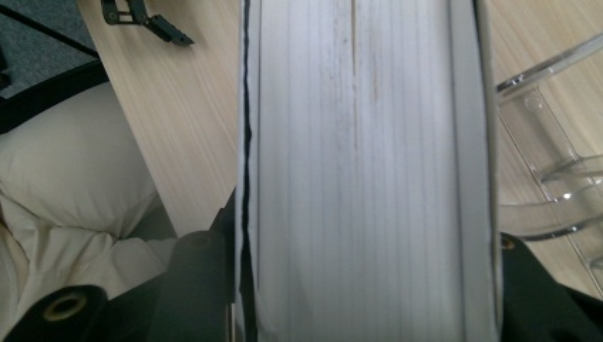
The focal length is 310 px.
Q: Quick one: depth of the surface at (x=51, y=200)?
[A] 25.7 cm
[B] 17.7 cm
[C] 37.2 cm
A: [C] 37.2 cm
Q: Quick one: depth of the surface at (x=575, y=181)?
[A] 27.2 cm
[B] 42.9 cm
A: [A] 27.2 cm
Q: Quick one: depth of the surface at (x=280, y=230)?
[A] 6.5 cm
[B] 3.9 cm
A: [A] 6.5 cm
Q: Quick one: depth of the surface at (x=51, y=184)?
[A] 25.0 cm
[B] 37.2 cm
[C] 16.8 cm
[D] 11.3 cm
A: [B] 37.2 cm
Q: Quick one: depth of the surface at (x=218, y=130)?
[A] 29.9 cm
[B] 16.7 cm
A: [A] 29.9 cm
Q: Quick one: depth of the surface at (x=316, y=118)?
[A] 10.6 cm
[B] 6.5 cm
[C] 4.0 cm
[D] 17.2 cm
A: [B] 6.5 cm
